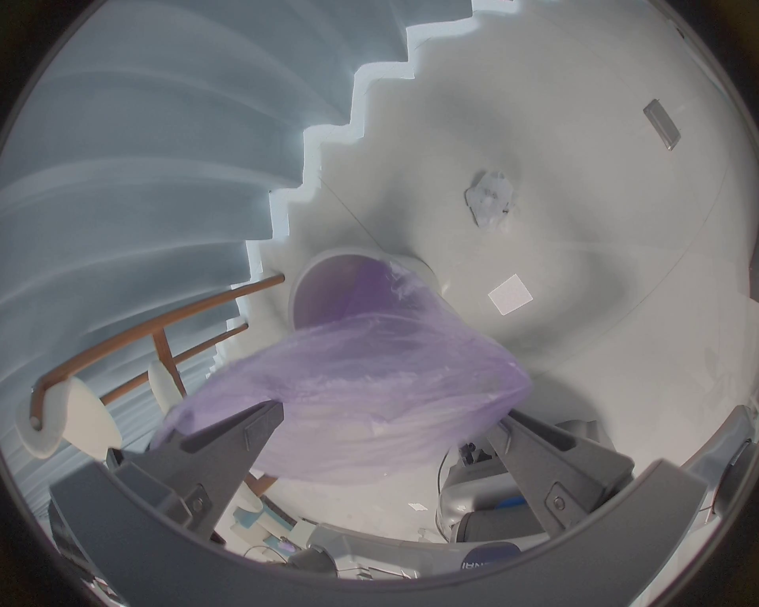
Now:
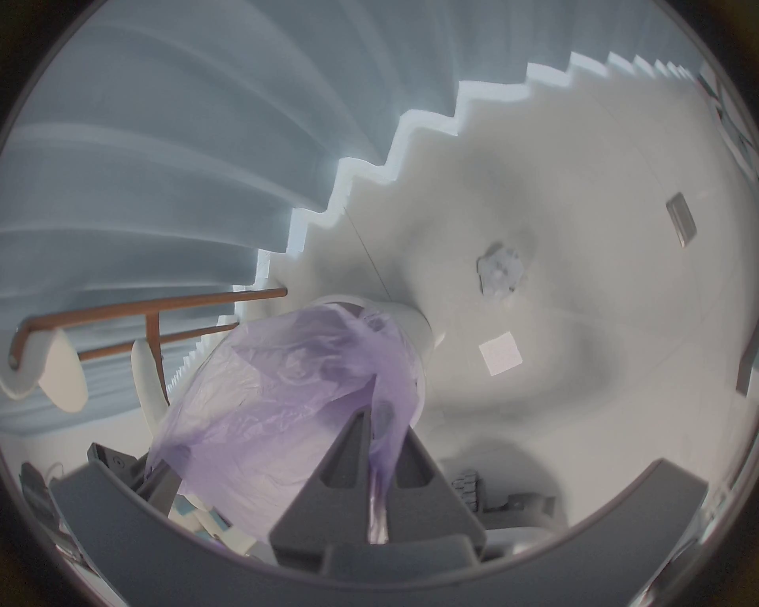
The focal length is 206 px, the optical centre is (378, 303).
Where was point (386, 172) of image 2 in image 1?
[352, 130]
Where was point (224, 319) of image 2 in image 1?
[232, 323]
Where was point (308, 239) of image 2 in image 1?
[292, 218]
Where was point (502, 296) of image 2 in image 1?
[497, 221]
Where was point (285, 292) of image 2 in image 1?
[282, 278]
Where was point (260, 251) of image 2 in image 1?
[247, 244]
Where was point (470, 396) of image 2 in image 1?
[488, 333]
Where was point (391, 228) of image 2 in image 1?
[370, 183]
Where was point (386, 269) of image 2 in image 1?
[375, 225]
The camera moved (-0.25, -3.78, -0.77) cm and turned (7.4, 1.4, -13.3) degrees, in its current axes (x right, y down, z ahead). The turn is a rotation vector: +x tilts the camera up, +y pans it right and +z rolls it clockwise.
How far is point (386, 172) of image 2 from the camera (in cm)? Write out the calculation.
In image 1: (352, 130)
Lens distortion: too large to triangulate
Estimated depth ≈ 47.8 cm
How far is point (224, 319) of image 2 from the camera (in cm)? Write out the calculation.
In image 1: (232, 323)
Lens distortion: too large to triangulate
Estimated depth ≈ 77.5 cm
